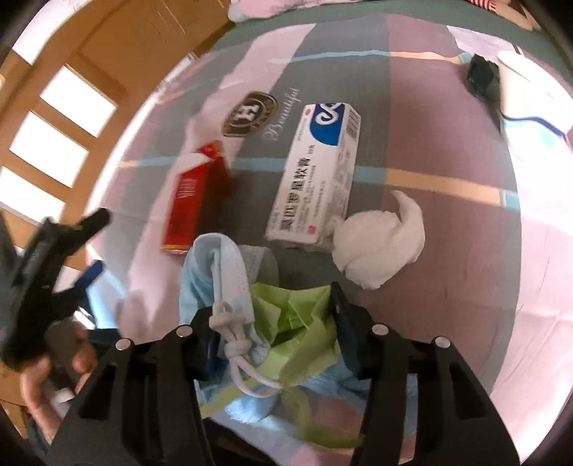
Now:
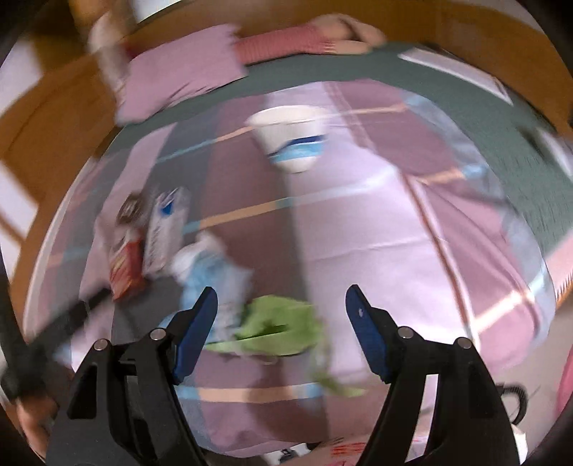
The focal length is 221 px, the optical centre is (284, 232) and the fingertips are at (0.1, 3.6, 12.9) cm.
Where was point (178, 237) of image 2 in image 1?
[347, 184]
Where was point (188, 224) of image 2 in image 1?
[363, 169]
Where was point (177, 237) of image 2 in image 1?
[344, 183]
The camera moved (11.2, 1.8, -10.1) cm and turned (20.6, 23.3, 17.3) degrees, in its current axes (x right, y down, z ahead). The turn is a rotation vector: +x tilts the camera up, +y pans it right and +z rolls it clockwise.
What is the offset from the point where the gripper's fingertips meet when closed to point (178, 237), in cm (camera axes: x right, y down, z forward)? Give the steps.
Match in image 1: (347, 184)
Lens distortion: too large to triangulate
Estimated depth: about 26.3 cm
Right of the camera: about -13.6 cm
Down from the camera: about 0.7 cm
Offset = (right, down, depth) - fingertips = (-13.6, 0.7, 26.3) - (0.1, 3.6, 12.9) = (-13.7, -2.9, 13.4) cm
Between the fingers? no
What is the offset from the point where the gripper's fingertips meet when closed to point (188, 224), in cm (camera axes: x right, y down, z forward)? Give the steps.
Match in image 1: (363, 169)
Lens distortion: too large to triangulate
Estimated depth: about 28.2 cm
Right of the camera: about -13.0 cm
Down from the camera: about -1.0 cm
Offset = (right, down, depth) - fingertips = (-13.0, -1.0, 28.2) - (0.1, 3.6, 12.9) = (-13.1, -4.6, 15.3) cm
Between the fingers? no
